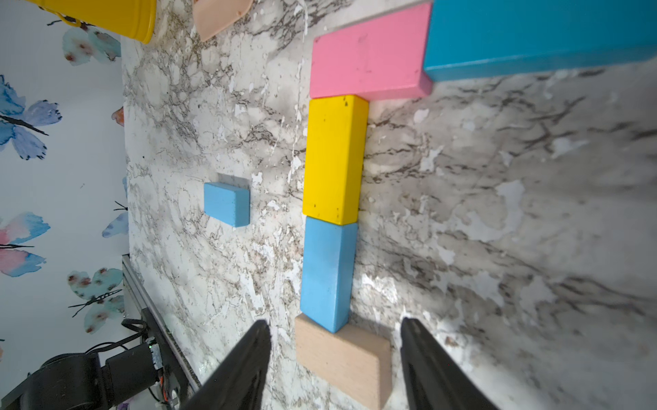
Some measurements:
Input: Is the x-value of the teal rectangular block located at (227, 200) larger than that of the tan block located at (347, 356) in the image?
Output: No.
Input: Would it be a mistake to describe the teal rectangular block located at (227, 200) as being to the right of the yellow block located at (338, 114) in this photo?
Output: Yes.
Input: If the camera moved only as far as the teal rectangular block located at (227, 200) is away, would it still fall short of the pink block located at (368, 58)?
Output: No.
Input: Would the tan block located at (347, 356) need a longer hook than the teal rectangular block located at (227, 200) to pull it in to the camera?
Output: No.
Input: If a banner gradually covered the image from the top down, which of the yellow block located at (338, 114) or the tan block located at (347, 356) would be hidden first?
Output: The yellow block.
